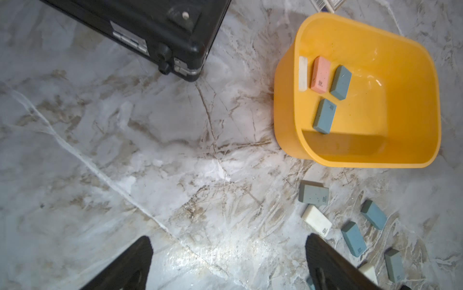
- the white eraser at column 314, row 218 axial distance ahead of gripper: 10.5 cm
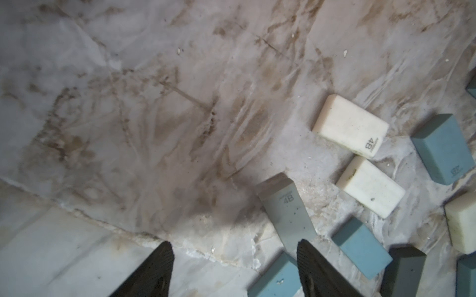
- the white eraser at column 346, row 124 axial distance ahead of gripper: 3.9 cm
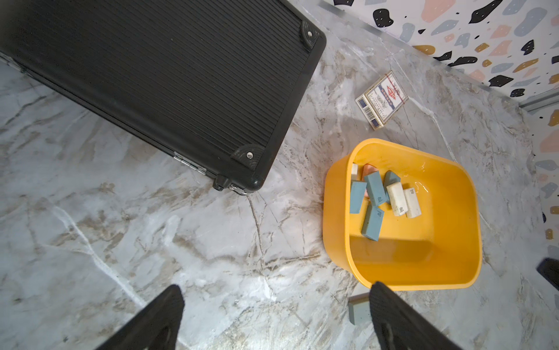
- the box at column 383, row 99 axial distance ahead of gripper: 28.0 cm
